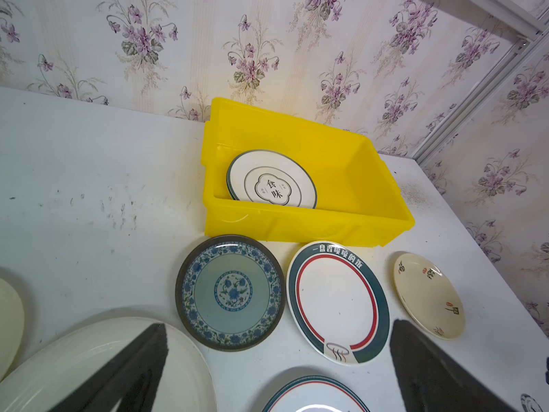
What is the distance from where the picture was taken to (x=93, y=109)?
1.485ft

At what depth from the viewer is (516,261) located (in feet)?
1.960

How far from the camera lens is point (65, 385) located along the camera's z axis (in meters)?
0.227

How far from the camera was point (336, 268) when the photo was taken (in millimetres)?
406

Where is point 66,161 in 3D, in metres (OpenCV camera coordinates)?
(-0.328, -0.066, 0.372)

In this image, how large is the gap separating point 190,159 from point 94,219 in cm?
18.4

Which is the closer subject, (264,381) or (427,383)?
(427,383)

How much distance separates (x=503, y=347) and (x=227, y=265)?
0.543 metres

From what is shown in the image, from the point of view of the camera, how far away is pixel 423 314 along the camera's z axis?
413 millimetres

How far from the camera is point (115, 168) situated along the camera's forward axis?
392 mm

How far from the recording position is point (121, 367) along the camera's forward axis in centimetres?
7.1

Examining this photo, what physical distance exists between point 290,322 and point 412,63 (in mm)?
657

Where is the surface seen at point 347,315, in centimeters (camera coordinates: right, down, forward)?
(11.6, 16.1, 36.2)

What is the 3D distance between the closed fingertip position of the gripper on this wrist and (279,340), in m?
0.252

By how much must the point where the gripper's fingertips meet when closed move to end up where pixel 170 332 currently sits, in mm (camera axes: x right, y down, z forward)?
(-115, 80, 162)

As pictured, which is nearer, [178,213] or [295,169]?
[178,213]

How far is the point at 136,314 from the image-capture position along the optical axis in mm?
283

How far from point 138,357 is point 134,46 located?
54.1 centimetres

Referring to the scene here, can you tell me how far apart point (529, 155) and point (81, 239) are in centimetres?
97.3

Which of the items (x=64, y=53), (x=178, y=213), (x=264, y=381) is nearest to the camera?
(x=264, y=381)

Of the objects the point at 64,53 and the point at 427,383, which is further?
the point at 64,53

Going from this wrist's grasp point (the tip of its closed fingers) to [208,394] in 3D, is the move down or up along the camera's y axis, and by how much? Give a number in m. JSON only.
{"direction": "down", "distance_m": 0.135}

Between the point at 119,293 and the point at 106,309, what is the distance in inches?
0.75

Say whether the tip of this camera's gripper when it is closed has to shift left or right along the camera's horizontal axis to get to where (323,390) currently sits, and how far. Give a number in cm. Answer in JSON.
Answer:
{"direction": "right", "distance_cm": 5.9}

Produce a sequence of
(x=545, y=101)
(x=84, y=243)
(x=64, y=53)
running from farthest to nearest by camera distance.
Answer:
(x=545, y=101) > (x=64, y=53) > (x=84, y=243)

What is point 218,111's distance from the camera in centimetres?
41.4

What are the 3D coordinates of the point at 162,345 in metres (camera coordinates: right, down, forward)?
(-0.044, 0.052, 0.093)
